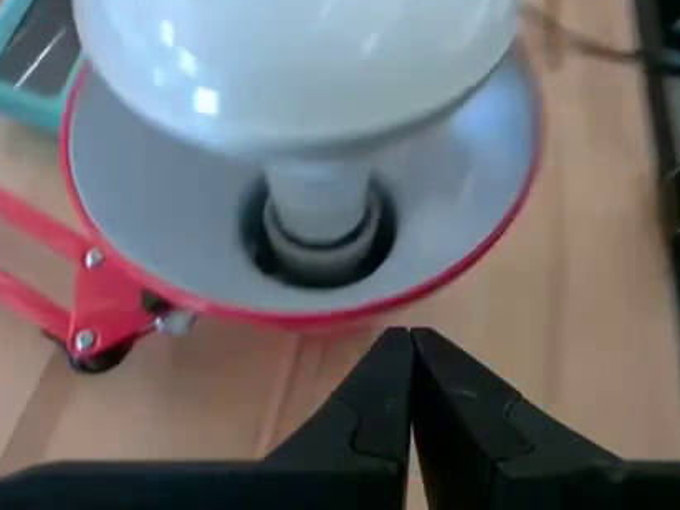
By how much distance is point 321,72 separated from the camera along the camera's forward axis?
0.10 meters

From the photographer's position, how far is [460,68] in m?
0.11

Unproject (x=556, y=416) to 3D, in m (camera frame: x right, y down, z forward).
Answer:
(0.103, 0.076, 0.248)

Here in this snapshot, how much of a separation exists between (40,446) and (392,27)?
0.20 m

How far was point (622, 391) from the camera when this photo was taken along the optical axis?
0.850 ft

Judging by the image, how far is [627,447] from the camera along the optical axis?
24.5 cm

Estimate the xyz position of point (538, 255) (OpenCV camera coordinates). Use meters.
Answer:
(0.110, 0.000, 0.292)

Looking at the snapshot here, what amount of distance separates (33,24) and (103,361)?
187mm

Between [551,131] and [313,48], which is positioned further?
[551,131]

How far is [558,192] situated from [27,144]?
0.960ft

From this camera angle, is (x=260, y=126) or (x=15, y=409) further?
(x=15, y=409)

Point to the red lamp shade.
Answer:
(490, 202)

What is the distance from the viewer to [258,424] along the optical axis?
0.23 metres

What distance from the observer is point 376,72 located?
104 mm

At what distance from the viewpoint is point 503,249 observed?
29.1cm

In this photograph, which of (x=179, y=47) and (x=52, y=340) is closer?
(x=179, y=47)

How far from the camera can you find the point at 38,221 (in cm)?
23.9

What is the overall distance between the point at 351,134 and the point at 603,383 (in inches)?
8.71
